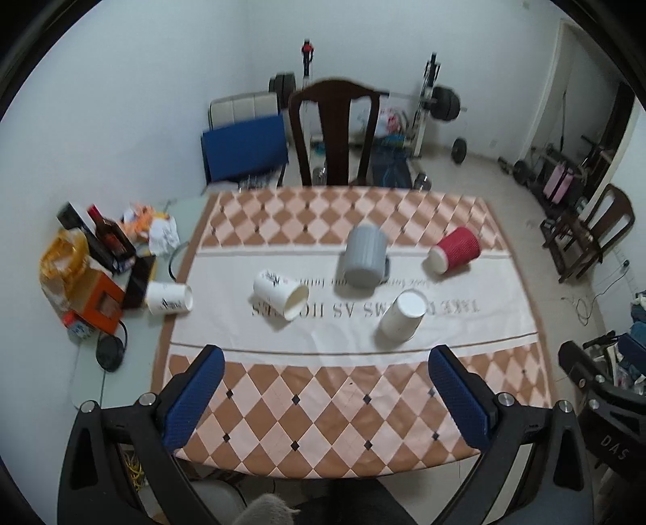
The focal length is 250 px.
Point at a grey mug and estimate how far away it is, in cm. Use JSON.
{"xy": [366, 265], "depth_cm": 47.8}
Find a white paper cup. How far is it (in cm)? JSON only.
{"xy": [281, 292], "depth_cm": 45.1}
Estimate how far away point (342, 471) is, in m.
0.328
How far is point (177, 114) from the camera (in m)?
0.819
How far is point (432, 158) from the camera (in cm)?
222.8
